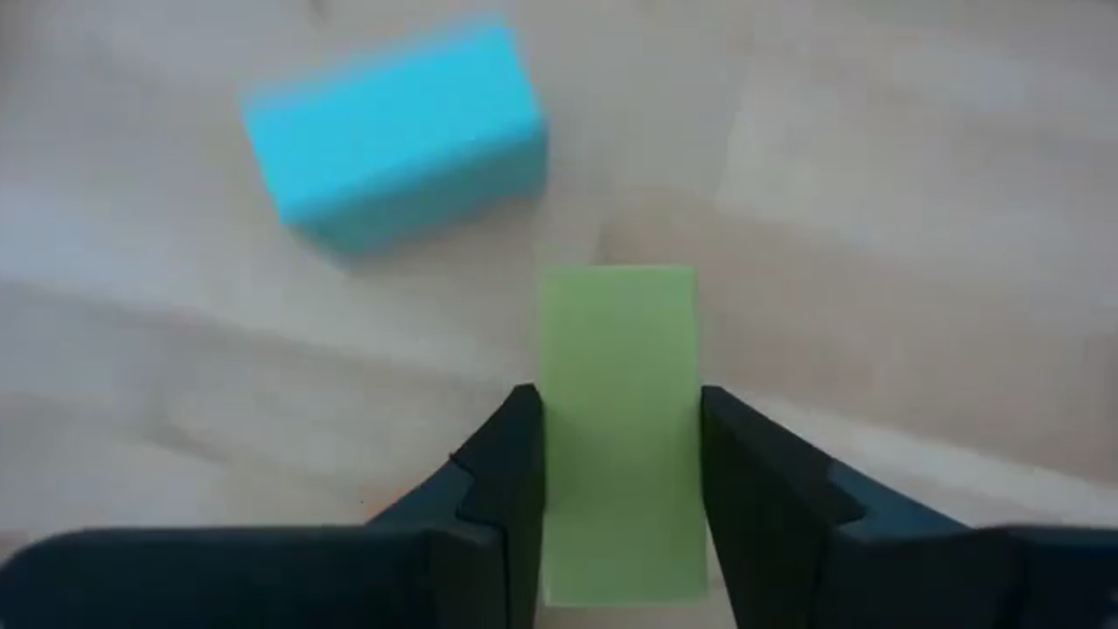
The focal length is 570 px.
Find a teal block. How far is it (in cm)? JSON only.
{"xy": [393, 133], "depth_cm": 12.1}
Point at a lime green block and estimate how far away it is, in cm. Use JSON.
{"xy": [619, 420], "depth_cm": 10.3}
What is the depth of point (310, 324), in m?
0.143
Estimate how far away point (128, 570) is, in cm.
3.5
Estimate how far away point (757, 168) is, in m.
0.160
